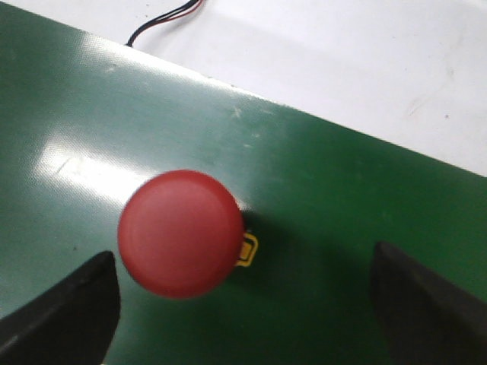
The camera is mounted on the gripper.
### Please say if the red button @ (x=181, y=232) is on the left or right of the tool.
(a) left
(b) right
a

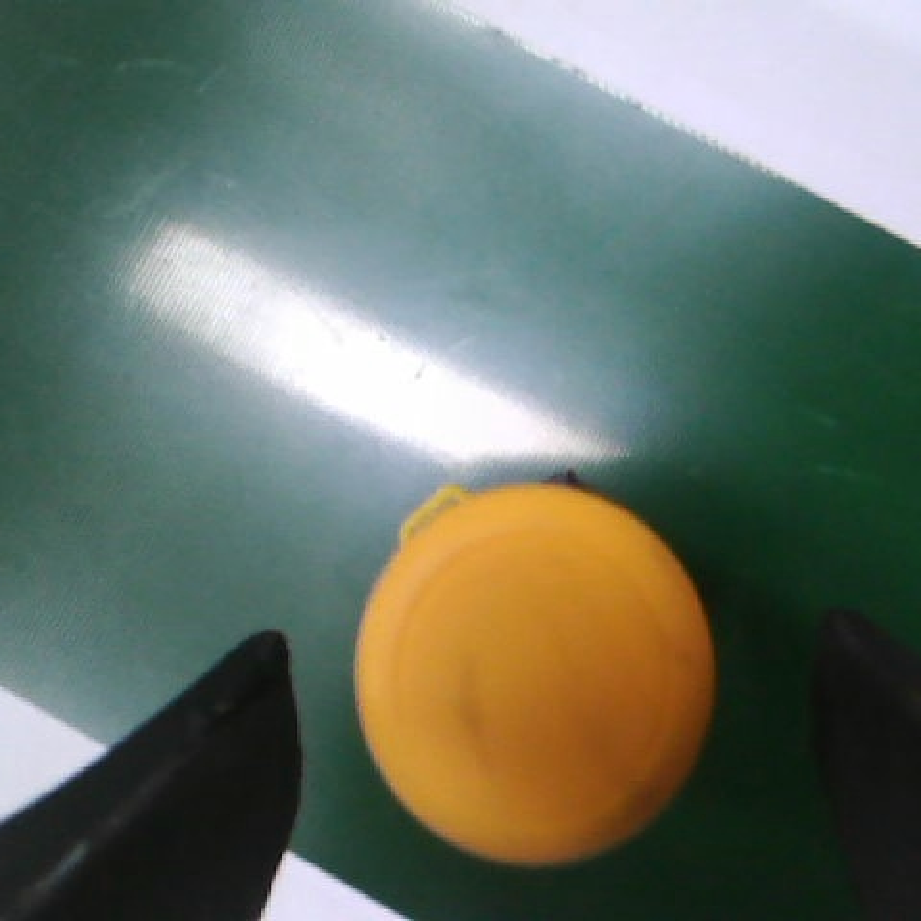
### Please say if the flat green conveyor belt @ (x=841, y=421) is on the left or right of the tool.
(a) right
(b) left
a

